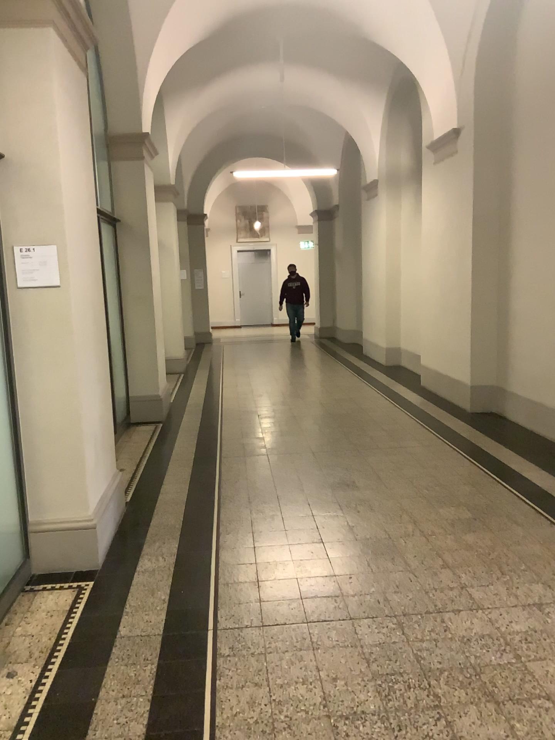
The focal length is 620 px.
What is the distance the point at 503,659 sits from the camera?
96.0 inches

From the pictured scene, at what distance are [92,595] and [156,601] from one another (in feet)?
1.12

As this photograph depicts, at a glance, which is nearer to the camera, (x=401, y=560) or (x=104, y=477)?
(x=401, y=560)

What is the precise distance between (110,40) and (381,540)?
352 centimetres

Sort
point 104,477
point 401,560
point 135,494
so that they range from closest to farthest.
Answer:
point 401,560 → point 104,477 → point 135,494

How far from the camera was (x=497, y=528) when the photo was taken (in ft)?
11.9

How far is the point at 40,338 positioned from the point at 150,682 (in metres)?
1.75

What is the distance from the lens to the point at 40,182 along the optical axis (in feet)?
10.1

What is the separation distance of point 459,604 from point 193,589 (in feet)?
4.17

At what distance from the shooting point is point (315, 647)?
101 inches

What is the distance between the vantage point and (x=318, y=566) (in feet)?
10.7

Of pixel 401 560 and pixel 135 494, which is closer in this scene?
pixel 401 560

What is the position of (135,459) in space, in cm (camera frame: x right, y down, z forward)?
(-106, 74, 465)

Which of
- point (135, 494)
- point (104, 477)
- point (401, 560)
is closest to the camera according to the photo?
point (401, 560)

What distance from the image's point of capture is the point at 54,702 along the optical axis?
2281mm

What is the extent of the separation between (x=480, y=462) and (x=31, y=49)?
403 cm

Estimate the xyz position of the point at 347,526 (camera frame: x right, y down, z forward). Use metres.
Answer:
(0.43, 1.01, 3.77)

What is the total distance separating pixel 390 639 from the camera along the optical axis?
8.54ft

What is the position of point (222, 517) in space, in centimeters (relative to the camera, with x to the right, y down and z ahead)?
(-34, 100, 395)

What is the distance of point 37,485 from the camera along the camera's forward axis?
3291 mm

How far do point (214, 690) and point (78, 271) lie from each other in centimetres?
209

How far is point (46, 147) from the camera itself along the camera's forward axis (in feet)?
9.98
